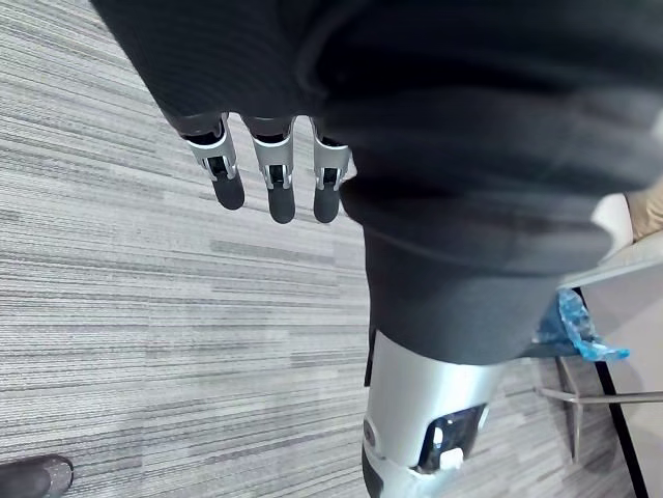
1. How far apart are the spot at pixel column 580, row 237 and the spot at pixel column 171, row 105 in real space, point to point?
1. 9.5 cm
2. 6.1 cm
1
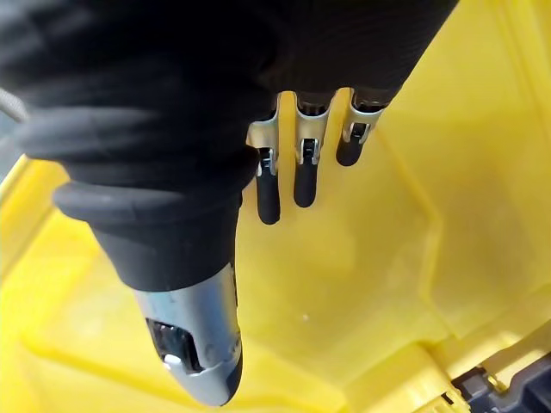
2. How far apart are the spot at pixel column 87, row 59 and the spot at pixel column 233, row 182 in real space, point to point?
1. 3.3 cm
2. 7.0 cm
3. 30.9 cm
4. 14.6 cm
1
